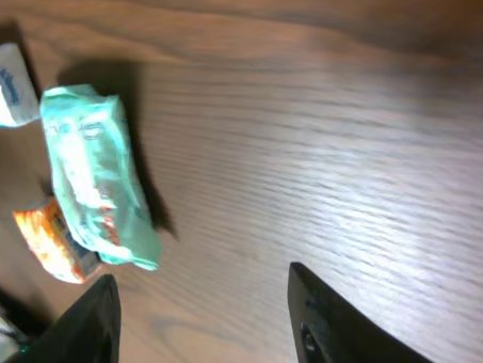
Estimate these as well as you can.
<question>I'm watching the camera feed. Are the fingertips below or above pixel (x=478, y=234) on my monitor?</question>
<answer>below</answer>
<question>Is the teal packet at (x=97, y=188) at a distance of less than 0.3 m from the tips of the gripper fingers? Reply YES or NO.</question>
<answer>YES</answer>
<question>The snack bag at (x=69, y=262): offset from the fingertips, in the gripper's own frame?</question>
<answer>0.101 m left, 0.113 m down and 0.150 m forward</answer>
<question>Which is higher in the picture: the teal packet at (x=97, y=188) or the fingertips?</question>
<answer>the teal packet at (x=97, y=188)</answer>
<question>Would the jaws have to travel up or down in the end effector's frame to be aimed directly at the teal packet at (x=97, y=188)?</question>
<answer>down</answer>
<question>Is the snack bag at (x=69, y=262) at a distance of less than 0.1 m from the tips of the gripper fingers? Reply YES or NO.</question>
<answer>NO</answer>
